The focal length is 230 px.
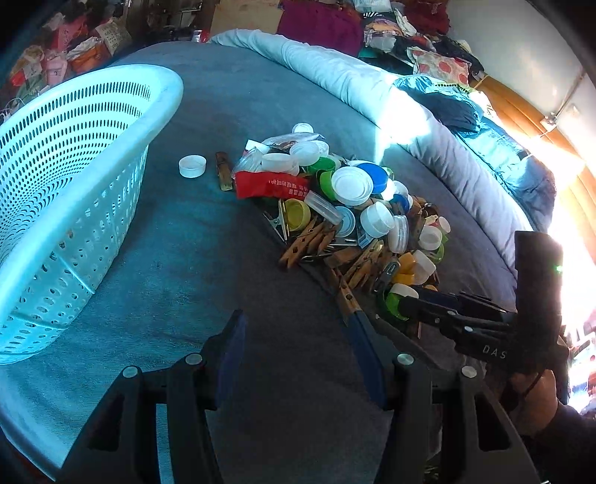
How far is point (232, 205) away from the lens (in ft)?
0.673

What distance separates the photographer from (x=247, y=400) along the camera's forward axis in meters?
0.126

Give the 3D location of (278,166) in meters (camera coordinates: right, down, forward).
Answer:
(-0.018, -0.083, 0.204)

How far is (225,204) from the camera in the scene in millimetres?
203

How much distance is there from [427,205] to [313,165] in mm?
208

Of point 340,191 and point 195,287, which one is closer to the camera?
point 195,287

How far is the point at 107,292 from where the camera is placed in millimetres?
124

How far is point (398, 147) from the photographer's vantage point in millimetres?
456

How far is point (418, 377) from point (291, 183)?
0.187m

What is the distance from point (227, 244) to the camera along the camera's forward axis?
0.183m

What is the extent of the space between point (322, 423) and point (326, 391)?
26 millimetres

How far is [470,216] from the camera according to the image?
404 millimetres

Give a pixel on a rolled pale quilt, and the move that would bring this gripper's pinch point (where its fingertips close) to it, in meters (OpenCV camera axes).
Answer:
(373, 93), offset (0.189, -0.438, 0.313)

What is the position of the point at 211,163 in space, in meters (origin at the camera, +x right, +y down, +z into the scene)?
(-0.098, -0.104, 0.231)

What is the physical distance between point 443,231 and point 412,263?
0.514 feet

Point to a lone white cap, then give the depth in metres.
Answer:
[192, 166], 0.207 metres

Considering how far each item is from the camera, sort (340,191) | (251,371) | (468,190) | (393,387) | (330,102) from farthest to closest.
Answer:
(330,102), (468,190), (340,191), (251,371), (393,387)

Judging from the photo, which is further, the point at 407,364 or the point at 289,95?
the point at 289,95

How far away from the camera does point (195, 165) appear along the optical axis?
0.208 meters

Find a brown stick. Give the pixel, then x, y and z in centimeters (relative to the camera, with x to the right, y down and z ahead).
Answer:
[224,171], at (-7.5, -8.5, 21.4)

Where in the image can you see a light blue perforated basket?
[75,179]
